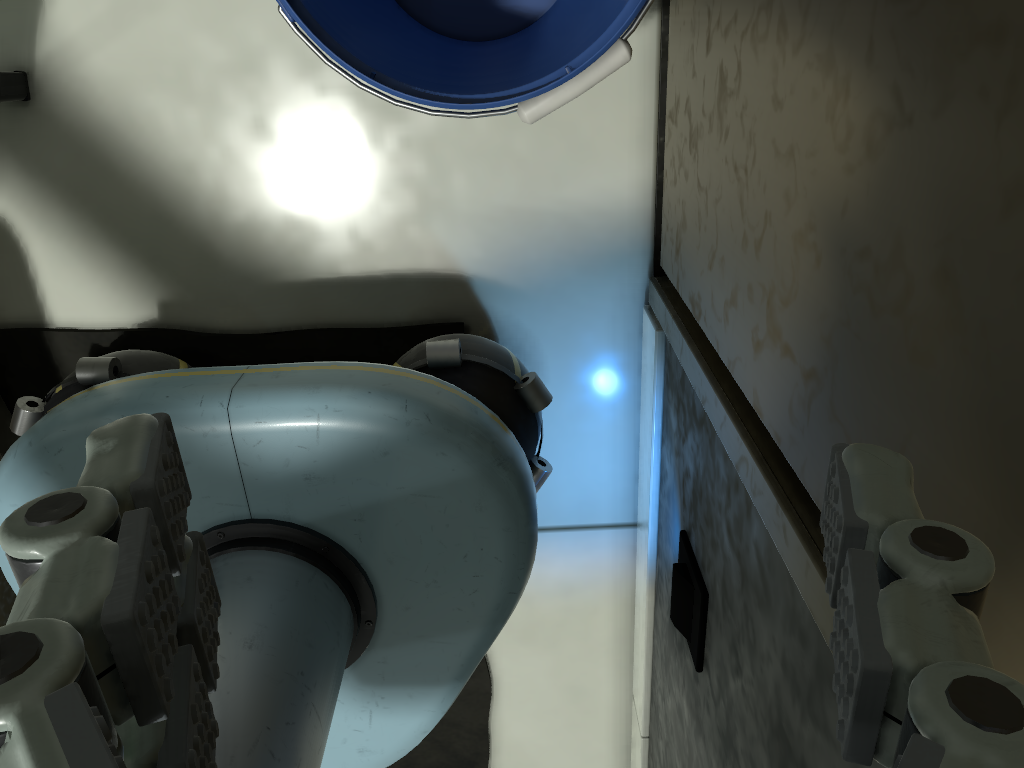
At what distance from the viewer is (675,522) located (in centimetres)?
79.3

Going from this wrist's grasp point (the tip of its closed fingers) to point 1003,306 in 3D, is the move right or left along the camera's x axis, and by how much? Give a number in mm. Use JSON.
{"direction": "right", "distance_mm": 157}

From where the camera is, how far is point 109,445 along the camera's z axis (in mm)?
124

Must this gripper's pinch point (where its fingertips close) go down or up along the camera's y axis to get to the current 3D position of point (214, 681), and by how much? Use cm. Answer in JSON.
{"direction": "down", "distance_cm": 3.0}

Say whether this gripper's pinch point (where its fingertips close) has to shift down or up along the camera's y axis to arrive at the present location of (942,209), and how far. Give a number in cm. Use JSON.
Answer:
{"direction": "up", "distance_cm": 8.5}

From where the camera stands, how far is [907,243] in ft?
0.977

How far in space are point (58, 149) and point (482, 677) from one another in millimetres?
851

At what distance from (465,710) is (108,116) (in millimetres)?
904

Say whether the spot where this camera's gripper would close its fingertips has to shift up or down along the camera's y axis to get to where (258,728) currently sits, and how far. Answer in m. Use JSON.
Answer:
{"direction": "down", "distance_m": 0.213}

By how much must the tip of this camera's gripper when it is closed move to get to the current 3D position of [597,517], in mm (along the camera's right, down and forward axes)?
(112, 152, 842)

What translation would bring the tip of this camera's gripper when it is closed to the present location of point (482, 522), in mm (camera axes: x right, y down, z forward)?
(-26, 101, 528)

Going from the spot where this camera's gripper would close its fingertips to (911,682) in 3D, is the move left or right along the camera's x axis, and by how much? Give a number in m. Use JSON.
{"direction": "right", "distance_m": 0.048}

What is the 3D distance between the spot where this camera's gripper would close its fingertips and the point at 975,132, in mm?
215

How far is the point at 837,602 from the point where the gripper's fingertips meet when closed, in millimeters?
59

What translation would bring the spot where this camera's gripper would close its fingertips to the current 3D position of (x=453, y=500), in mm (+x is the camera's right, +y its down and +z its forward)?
(-51, 80, 518)

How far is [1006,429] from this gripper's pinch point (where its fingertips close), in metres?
0.187

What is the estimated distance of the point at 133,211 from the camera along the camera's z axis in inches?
31.86

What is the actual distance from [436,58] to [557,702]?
909mm

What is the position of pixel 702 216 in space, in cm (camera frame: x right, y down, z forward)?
(15.6, -13.7, 61.8)

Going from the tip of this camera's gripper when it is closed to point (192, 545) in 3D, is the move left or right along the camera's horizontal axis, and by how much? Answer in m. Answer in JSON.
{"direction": "left", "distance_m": 0.060}
